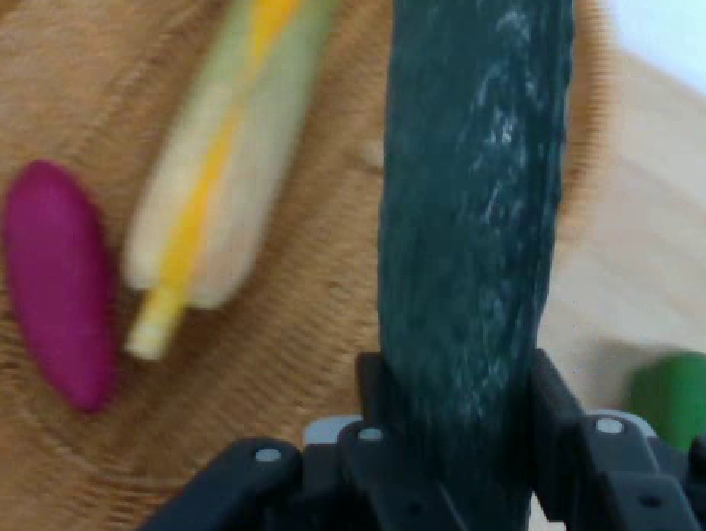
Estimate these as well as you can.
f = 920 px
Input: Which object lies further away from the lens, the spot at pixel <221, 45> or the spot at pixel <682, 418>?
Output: The farther one is the spot at pixel <221, 45>.
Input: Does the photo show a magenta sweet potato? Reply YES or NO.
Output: YES.
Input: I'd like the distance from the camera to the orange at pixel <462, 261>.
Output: I can't find the orange in this picture.
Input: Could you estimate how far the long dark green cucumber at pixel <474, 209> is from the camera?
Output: 0.164 m from the camera.
